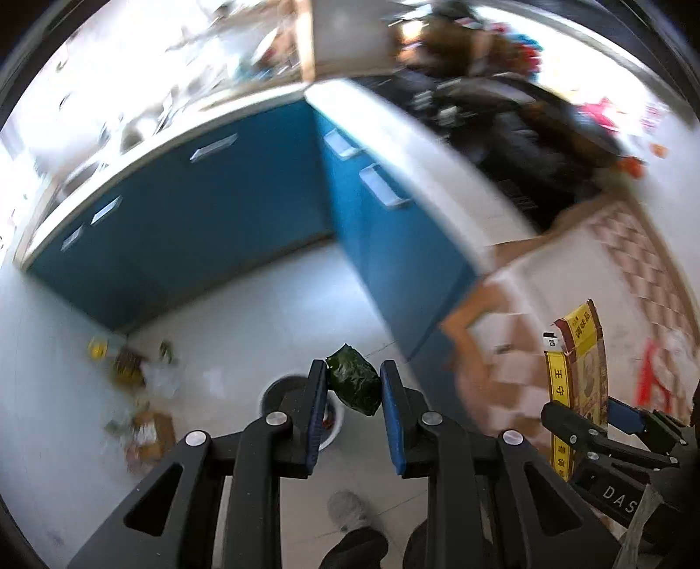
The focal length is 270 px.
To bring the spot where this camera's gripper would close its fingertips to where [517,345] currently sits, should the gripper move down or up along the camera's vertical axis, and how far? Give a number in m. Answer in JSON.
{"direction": "down", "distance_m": 0.029}

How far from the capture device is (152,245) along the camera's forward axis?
767mm

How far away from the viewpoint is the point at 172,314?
1.112 metres

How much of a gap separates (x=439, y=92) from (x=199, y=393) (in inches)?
52.57

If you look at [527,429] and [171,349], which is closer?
[527,429]

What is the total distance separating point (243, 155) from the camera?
69.3 cm

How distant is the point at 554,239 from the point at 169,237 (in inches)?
42.50

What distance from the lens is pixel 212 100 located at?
1.790ft

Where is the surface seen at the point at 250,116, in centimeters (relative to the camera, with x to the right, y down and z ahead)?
(-27.8, -50.0, 59.3)

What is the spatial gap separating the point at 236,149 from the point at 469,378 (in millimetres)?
832

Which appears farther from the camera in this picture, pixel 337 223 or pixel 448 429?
pixel 337 223

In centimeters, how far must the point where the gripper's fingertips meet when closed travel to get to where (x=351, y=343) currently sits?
91.3

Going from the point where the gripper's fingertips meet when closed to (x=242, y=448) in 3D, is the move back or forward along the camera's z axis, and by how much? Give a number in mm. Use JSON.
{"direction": "back", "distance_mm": 70}

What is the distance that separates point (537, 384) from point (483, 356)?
0.097 m

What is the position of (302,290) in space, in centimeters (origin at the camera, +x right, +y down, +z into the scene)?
(-20.2, -1.0, 114.4)

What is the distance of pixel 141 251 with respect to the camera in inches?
29.73

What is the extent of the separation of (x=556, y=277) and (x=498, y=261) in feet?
0.319

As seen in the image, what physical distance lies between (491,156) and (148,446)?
1.394 m

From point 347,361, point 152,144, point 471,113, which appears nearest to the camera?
point 347,361

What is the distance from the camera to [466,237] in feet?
1.047

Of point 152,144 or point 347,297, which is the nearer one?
point 152,144

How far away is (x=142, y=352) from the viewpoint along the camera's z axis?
102.0 centimetres

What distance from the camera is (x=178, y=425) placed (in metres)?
0.869

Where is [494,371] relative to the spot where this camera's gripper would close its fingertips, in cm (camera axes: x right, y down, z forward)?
(20.4, 7.5, 18.9)

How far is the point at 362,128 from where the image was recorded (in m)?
0.458

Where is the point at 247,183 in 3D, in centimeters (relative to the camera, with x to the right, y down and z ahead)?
(-33.6, -36.6, 78.8)

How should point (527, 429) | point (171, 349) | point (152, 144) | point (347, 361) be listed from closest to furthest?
point (347, 361)
point (527, 429)
point (152, 144)
point (171, 349)
